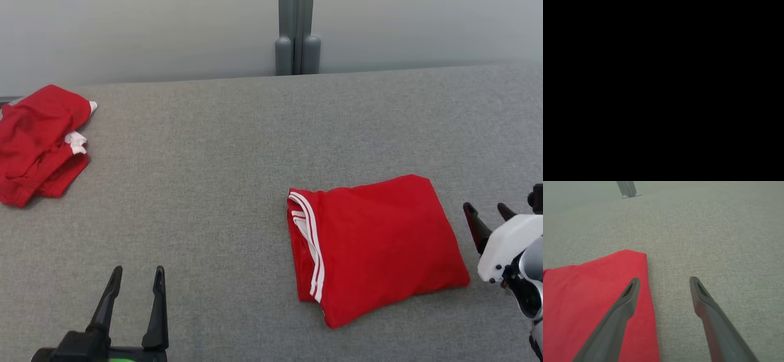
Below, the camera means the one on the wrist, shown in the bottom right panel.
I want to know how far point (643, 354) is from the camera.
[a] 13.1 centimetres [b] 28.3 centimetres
[a] 13.1 centimetres
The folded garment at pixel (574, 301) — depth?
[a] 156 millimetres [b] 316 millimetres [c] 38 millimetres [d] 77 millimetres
[a] 156 millimetres
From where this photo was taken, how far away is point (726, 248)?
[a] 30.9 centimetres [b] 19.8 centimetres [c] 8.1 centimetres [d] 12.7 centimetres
[b] 19.8 centimetres
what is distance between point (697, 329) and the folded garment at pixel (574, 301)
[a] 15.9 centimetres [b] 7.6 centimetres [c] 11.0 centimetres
[a] 15.9 centimetres
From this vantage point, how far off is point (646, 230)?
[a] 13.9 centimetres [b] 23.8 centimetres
[b] 23.8 centimetres
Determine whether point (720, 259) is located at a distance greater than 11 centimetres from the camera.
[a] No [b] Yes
[b] Yes
